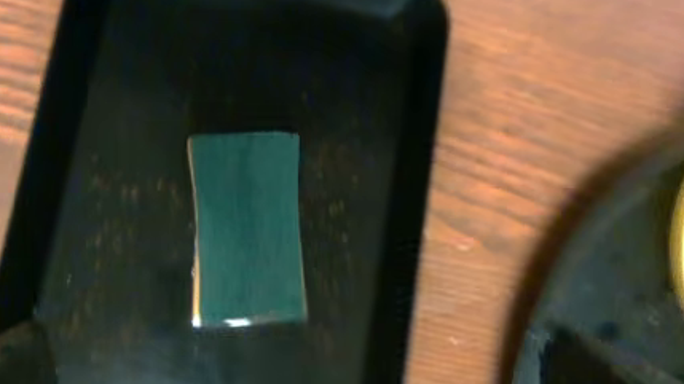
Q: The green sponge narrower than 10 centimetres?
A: Yes.
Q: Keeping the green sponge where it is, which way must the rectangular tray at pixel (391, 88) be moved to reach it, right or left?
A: left
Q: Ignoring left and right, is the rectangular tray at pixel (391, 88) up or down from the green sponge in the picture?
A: up
